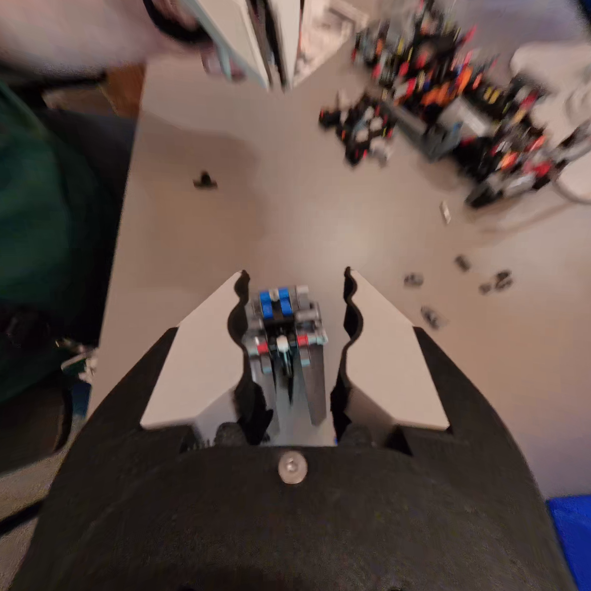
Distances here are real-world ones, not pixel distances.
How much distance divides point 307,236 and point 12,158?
0.238 meters

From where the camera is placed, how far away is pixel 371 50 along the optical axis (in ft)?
0.965

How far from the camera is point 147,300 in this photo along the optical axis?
0.753 ft

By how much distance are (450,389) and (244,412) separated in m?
0.060

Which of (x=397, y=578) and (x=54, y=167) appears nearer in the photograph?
(x=397, y=578)

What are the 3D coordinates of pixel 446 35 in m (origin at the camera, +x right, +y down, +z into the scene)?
(0.162, -0.279, 0.266)

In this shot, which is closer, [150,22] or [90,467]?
[90,467]

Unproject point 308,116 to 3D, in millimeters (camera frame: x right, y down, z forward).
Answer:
(15, -210, 291)

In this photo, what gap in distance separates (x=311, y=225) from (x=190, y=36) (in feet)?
0.512

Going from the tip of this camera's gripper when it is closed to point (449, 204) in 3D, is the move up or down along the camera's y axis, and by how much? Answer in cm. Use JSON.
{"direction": "up", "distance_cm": 8.0}

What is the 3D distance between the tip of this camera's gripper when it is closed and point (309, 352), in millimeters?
79

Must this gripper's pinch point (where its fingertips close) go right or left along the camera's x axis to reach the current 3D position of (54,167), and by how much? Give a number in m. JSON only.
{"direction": "left", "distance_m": 0.210}

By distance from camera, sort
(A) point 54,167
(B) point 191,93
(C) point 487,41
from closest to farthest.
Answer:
(A) point 54,167 < (B) point 191,93 < (C) point 487,41

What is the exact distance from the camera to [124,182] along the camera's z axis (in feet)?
1.055

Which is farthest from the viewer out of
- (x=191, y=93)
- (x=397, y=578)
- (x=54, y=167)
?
(x=191, y=93)

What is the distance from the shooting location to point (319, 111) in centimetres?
29.3

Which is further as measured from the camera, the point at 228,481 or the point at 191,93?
the point at 191,93

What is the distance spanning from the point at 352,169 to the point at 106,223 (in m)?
0.271

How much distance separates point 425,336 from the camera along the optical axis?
8.8 centimetres

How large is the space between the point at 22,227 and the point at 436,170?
0.384m

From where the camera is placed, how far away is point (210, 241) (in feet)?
0.810

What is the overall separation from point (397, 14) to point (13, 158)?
14.90 inches

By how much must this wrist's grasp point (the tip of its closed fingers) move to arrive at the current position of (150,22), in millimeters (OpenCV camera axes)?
(-114, -199, 41)

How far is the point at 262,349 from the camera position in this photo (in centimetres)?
19.4

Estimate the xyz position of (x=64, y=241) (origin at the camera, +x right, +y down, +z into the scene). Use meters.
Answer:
(-0.205, -0.048, 0.221)

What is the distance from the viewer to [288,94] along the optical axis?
0.985ft

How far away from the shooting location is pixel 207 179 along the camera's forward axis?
0.259 m
